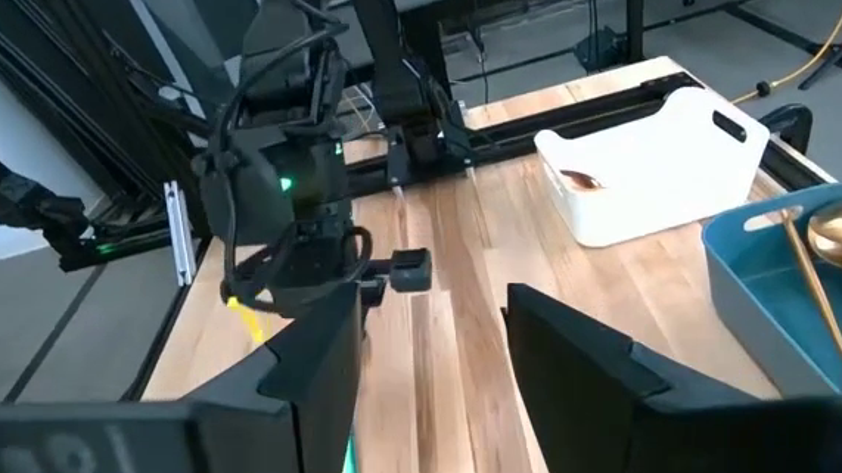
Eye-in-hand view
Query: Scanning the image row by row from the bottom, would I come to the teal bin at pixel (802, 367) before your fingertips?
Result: yes
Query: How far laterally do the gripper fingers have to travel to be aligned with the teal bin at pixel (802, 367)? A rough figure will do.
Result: 243 mm right
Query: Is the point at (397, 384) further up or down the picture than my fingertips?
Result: down
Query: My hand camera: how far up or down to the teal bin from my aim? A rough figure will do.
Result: 135 mm down
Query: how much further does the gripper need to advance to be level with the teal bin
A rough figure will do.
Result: 147 mm
